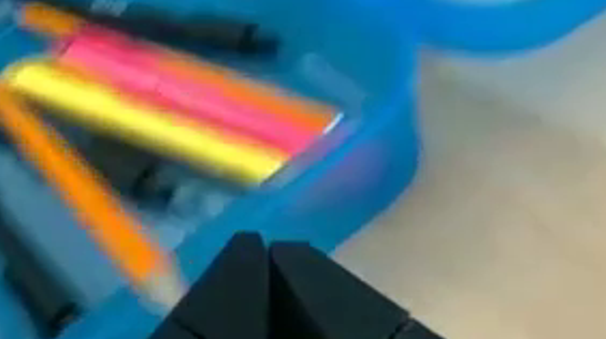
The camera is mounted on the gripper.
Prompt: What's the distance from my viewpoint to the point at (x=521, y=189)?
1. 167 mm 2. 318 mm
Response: 1

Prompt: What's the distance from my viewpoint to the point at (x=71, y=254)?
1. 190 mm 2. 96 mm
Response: 1

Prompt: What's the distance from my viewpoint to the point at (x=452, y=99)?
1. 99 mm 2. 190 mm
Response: 2

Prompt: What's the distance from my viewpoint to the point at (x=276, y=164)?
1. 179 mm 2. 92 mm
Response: 1

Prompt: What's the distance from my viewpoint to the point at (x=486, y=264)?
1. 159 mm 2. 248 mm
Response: 1

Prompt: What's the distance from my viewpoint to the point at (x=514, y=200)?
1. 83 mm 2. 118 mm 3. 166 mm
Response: 3

